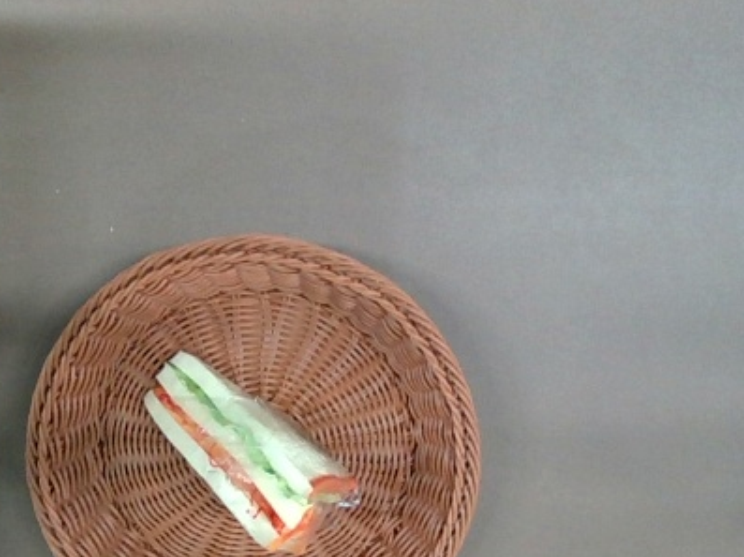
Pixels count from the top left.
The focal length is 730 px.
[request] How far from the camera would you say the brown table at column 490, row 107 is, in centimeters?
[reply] approx. 48.6 cm
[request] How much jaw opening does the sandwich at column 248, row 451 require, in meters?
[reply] approx. 0.057 m
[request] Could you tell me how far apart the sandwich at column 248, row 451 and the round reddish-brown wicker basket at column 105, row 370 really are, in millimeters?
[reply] approx. 131 mm
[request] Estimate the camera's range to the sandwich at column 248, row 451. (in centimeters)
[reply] approx. 42.4 cm
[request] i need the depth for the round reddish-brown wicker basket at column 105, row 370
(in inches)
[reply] approx. 19.4 in
